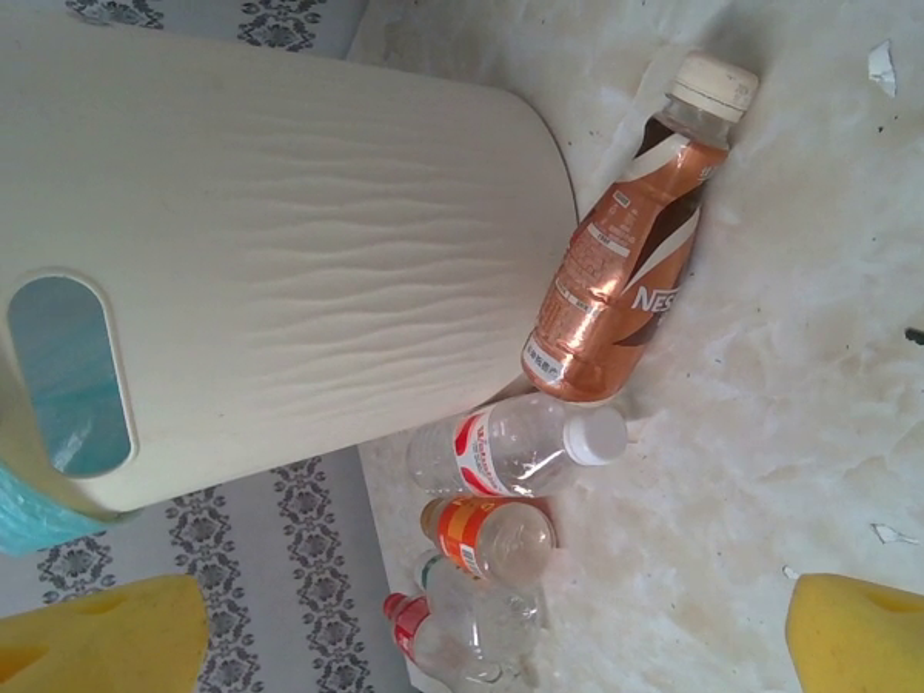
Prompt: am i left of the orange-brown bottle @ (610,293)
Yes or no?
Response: yes

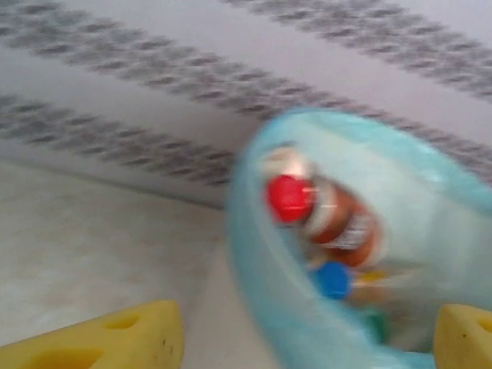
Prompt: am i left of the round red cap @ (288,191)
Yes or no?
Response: no

